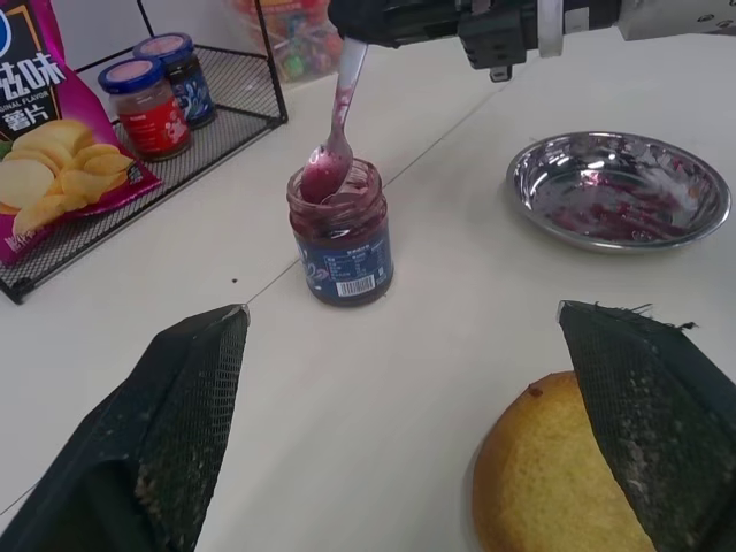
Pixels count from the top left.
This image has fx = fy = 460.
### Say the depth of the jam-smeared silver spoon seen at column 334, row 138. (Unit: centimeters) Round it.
25 centimeters

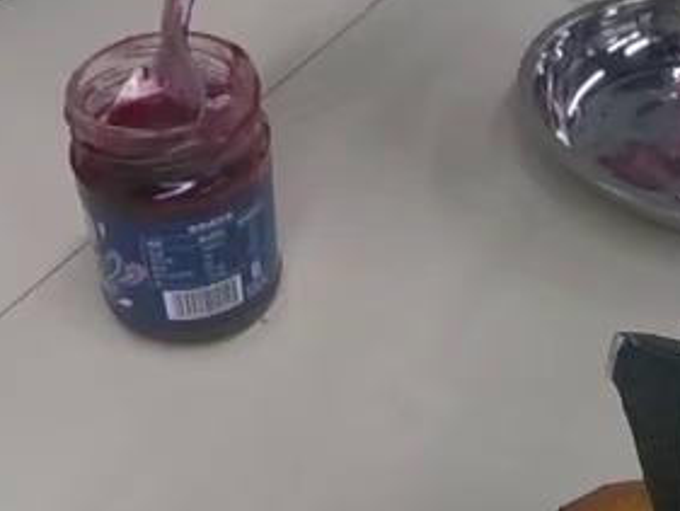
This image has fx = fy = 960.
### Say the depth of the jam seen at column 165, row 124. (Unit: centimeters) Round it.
25 centimeters

